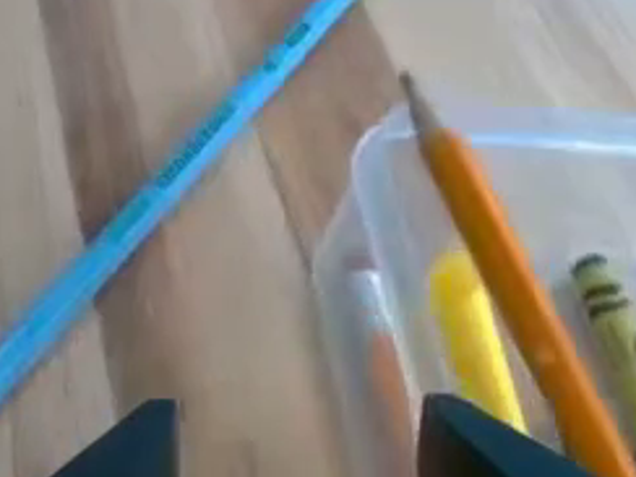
The z-distance from the camera to the orange pencil at 501,261 is 0.163 m.
The distance between the lens and the point at 444,334 is 0.168 m.
From the orange pencil at 501,261 to the point at 295,63 it is 0.079 m.
The estimated depth of the point at 282,204 from the camera is 0.188 m.
